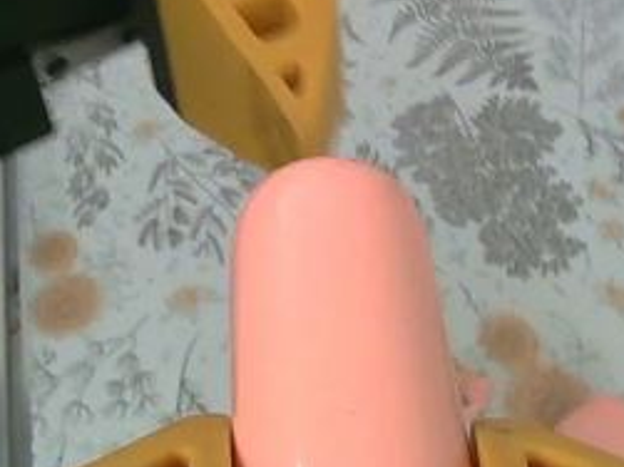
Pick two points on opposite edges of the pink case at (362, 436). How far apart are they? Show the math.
Physical size ≈ 2.0 cm
Opposite edges: (233, 438), (464, 436)
Size in the image = √((464 − 233)² + (438 − 436)²) = 231 px
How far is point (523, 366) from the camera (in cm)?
50.5
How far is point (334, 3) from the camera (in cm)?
19.0
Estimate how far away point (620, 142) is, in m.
0.61
